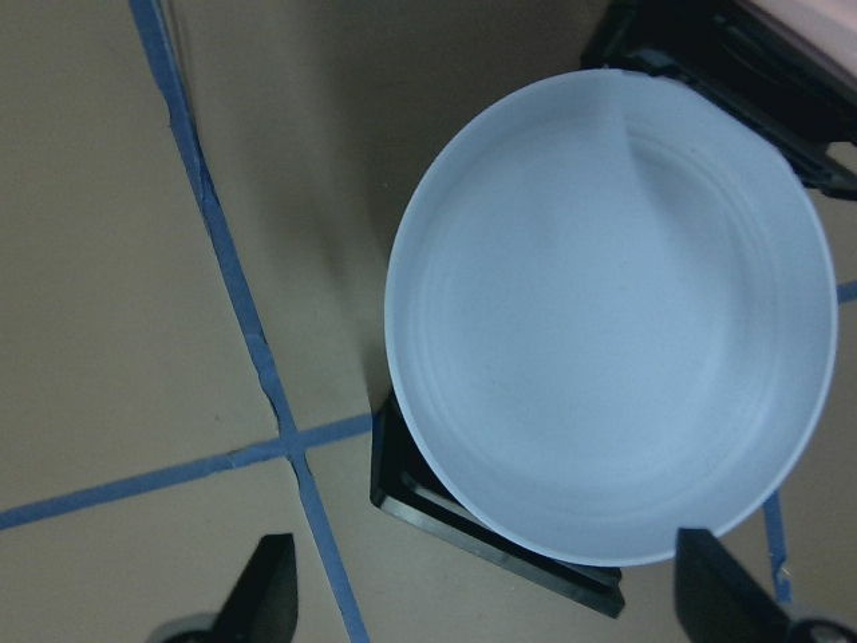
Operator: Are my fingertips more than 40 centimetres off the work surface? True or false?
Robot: false
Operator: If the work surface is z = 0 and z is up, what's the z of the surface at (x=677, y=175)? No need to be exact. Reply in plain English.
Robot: Its height is 3 centimetres.
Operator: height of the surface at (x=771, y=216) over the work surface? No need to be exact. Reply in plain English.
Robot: Its height is 4 centimetres.
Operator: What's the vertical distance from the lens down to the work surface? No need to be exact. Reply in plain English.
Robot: It's 29 centimetres up.
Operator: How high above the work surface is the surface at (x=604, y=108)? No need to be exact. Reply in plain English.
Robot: Its height is 4 centimetres.
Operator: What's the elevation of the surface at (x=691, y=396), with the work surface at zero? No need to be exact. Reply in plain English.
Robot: It's 3 centimetres up.
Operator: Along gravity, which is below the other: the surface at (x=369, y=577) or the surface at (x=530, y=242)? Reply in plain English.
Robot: It's the surface at (x=369, y=577).
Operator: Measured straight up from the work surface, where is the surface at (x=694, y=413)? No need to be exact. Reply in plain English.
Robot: It's 3 centimetres up.
